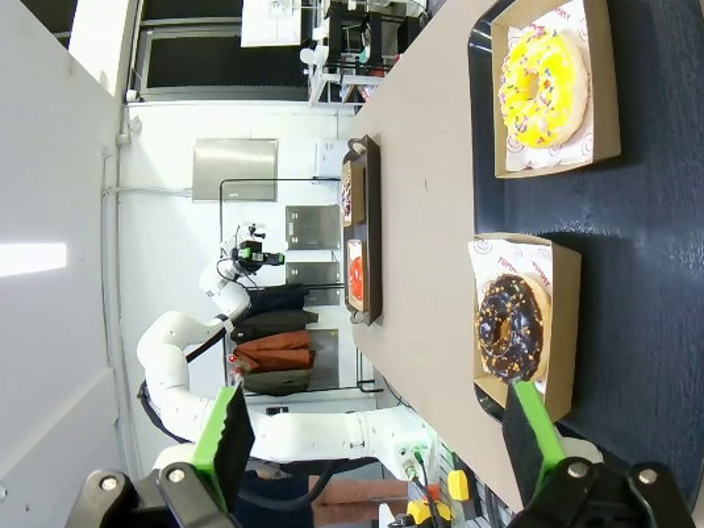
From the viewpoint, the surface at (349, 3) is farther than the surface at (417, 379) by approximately 2.1 m.
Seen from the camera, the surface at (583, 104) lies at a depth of 0.3 m.
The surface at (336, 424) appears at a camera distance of 1.1 m.
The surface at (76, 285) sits 3.2 m from the camera.
